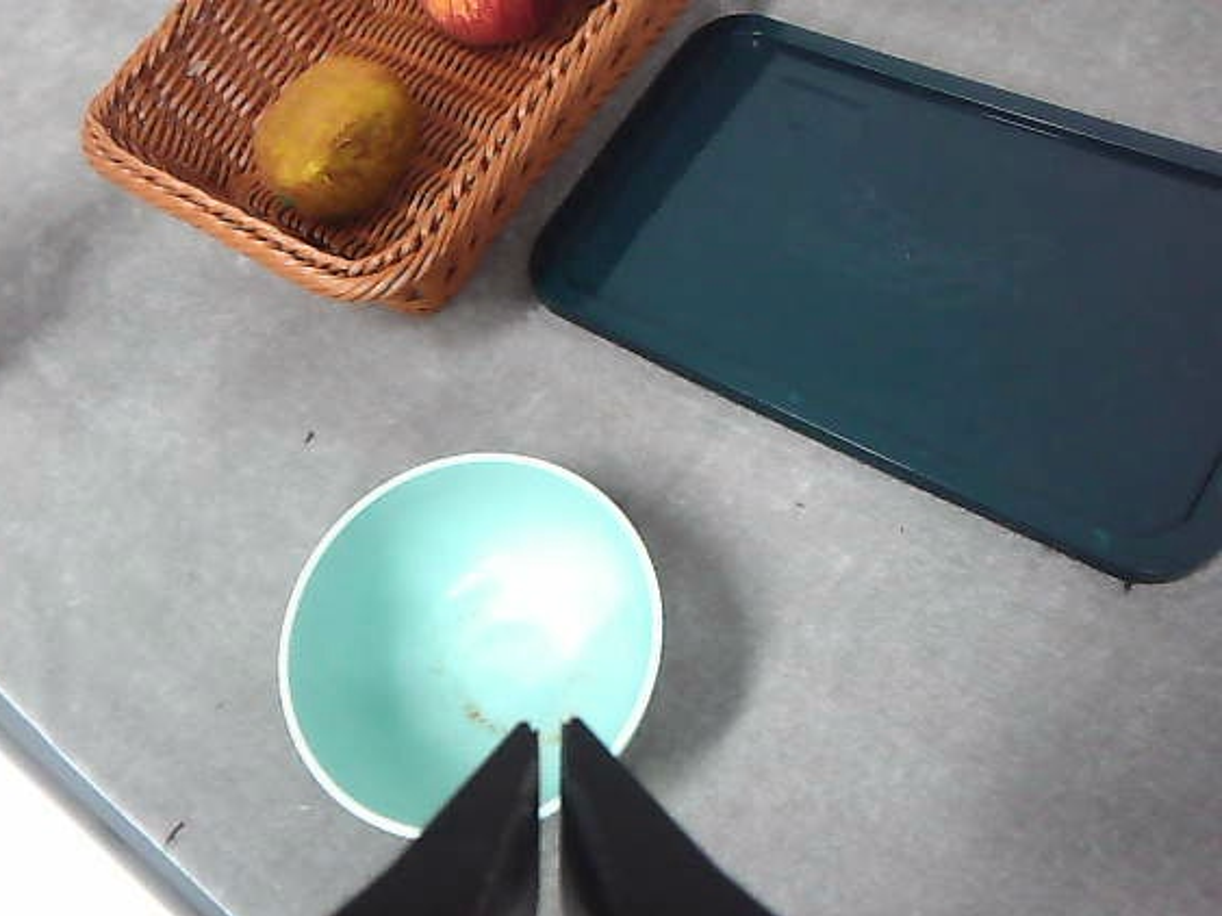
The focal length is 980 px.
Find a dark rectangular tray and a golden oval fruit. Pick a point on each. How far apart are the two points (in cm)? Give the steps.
Dark rectangular tray: pixel (897, 283), depth ≈ 36.4 cm
Golden oval fruit: pixel (335, 135), depth ≈ 39.2 cm
Gap across the image ≈ 22.4 cm
Depth gap = 39.2 − 36.4 = 2.8 cm
Total distance = √(gap across the image² + depth gap²) = √(22.4² + 2.8²) = 22.6 cm
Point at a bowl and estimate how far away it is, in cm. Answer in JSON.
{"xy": [469, 643], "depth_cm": 35.2}
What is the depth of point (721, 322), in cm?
37.5
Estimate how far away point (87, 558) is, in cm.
40.4
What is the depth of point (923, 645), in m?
0.316
